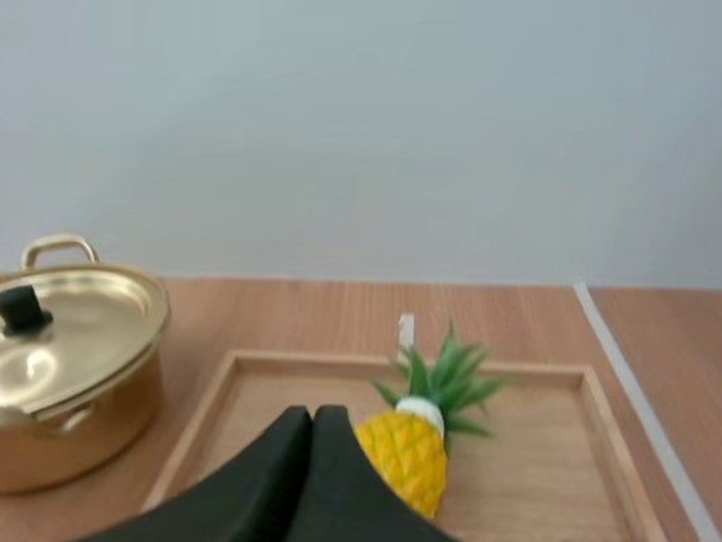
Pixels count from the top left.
[request] distance from camera to the shallow wooden tray at (545, 477)?
[reply] Its depth is about 0.290 meters.
[request] From the yellow pineapple at (402, 459), how far is the spot at (150, 91)?
[reply] I get 0.372 meters.
[request] Given the spot at (450, 294) and the yellow pineapple at (402, 459), return the one farther from the camera.
[reply] The spot at (450, 294).
